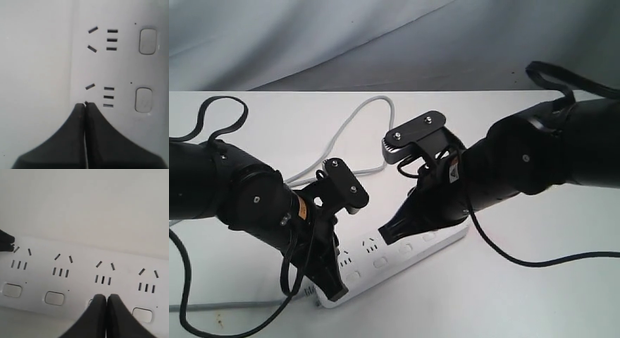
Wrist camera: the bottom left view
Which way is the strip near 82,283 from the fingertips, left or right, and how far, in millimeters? Left by 21 mm.
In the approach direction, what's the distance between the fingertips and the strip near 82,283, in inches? About 3.5 in.
